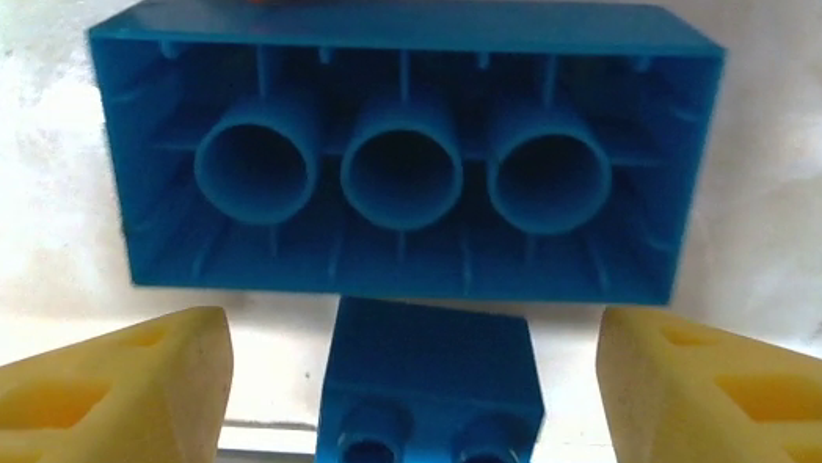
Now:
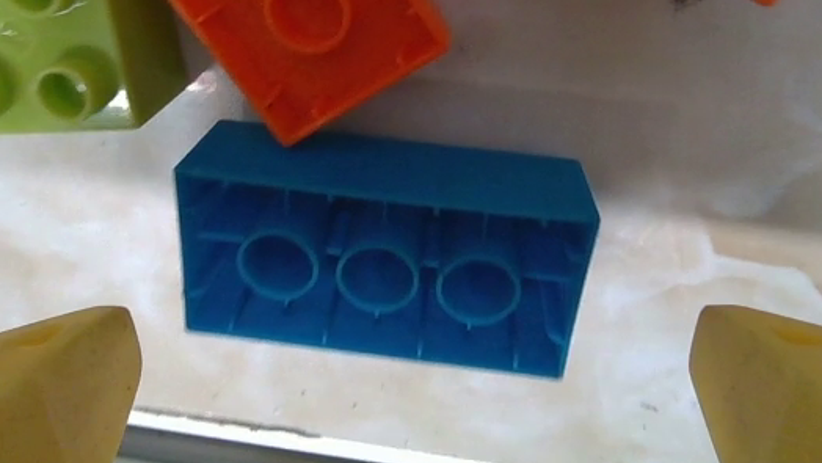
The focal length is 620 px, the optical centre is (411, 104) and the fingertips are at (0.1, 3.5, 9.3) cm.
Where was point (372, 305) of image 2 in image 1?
[396, 220]
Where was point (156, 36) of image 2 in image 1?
out of view
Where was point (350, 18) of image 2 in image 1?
out of view
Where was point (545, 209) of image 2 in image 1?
[643, 42]
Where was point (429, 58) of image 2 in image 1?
out of view
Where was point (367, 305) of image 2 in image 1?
[389, 220]
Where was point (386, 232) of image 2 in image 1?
[410, 107]
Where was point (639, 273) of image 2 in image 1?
[733, 172]
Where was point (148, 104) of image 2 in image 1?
out of view
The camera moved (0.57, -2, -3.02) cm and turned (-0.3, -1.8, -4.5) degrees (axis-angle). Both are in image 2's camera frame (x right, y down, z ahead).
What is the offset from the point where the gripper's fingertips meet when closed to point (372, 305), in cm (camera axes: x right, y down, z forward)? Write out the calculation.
Same point in image 1: (396, 220)
Lens distortion: small
Corrected for the turn = (396, 220) rotated by (0.3, 1.8, 4.5) degrees = (407, 216)
Disparity in y = 216 - 305 = -89 px
Pixels from centre = 216 - 104 = 112 px
Depth = (focal length · move down - pixels from centre · move ahead) / disparity = (620 · (-2) - 112 · (-3.02)) / (-89) = (-1240 - (-338.24)) / (-89) = -901.76 / (-89) = 10.1 cm
Right of the camera = (x - centre x) · depth / focal length = (372 - 411) · 10.1 / 620 = -0.6 cm
Down from the camera = (y - centre y) · depth / focal length = (305 - 104) · 10.1 / 620 = 3.3 cm
From the fingertips = (right, down, depth) - fingertips = (-0.6, 3.3, 10.1) - (0.1, 3.5, 9.3) = (-0.7, -0.2, 0.8) cm
Between the fingers? maybe
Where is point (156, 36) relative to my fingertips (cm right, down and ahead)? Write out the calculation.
Same point in image 1: out of view, so can't triangulate
Depth ≈ 10.1 cm
Right of the camera = (x - centre x) · depth / focal length = (156 - 411) · 10.1 / 620 = -4.2 cm
Down from the camera = (y - centre y) · depth / focal length = (36 - 104) · 10.1 / 620 = -1.1 cm
From the fingertips = (right, down, depth) - fingertips = (-4.2, -1.1, 10.1) - (0.1, 3.5, 9.3) = (-4.3, -4.6, 0.8) cm
Between the fingers? no
